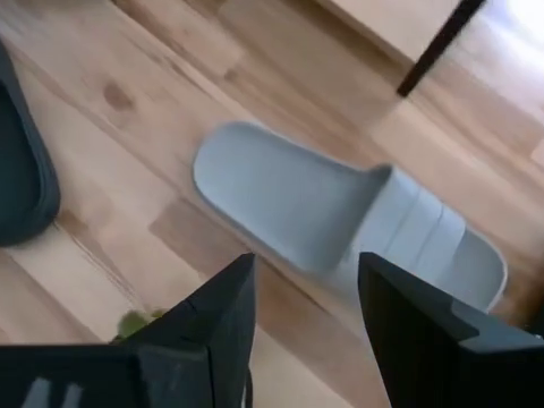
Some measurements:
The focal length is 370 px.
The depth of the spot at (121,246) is 12 inches.
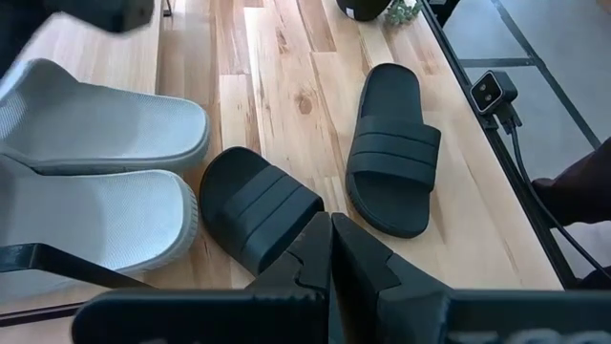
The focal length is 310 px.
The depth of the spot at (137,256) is 9 inches.
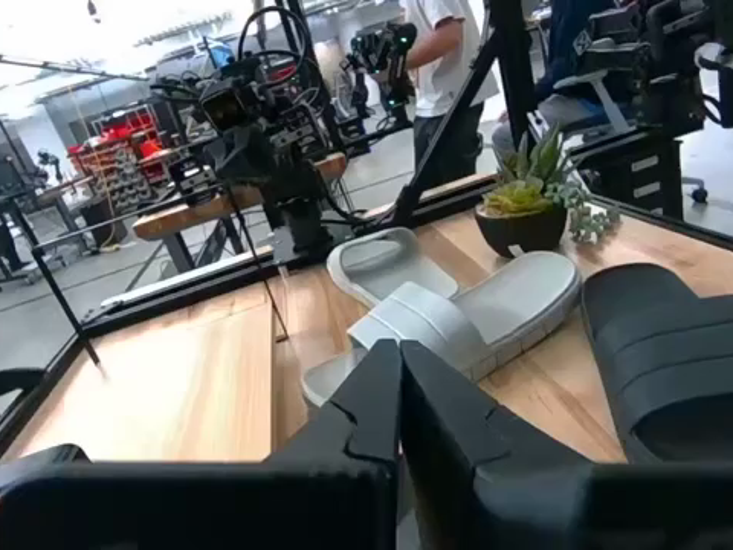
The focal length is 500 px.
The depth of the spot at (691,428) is 10 inches.
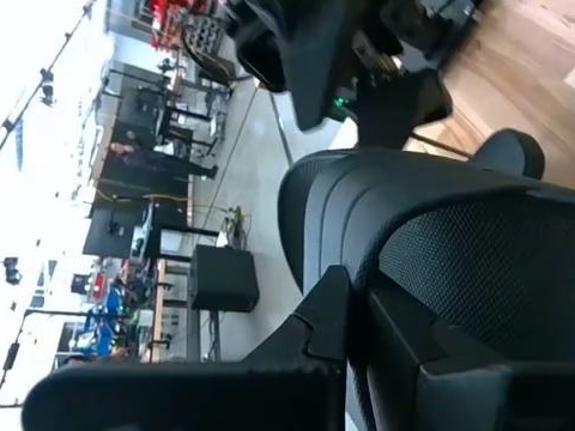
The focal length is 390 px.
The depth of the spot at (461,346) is 2 inches.
